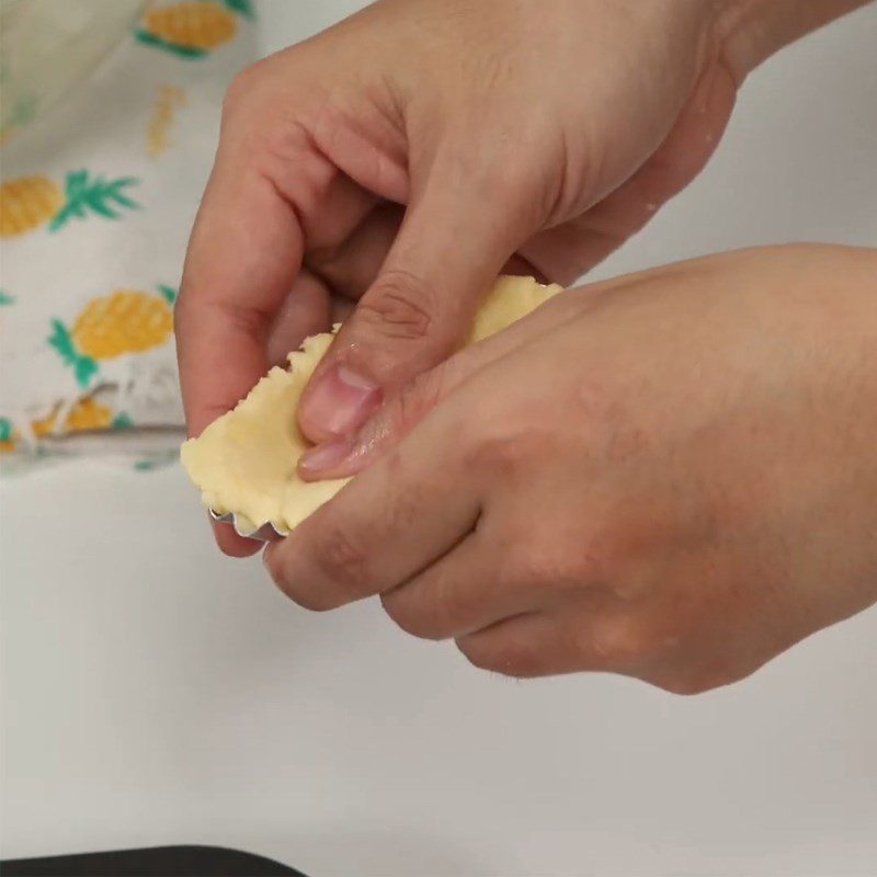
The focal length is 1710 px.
The pale yellow dough near (275, 439) length? Tell me briefly.
Answer: The physical length of the pale yellow dough near (275, 439) comes to roughly 0.078 meters.
Quick one: depth of the pale yellow dough near (275, 439)? Tell me briefly.
Answer: The range from the camera to the pale yellow dough near (275, 439) is 0.348 meters.
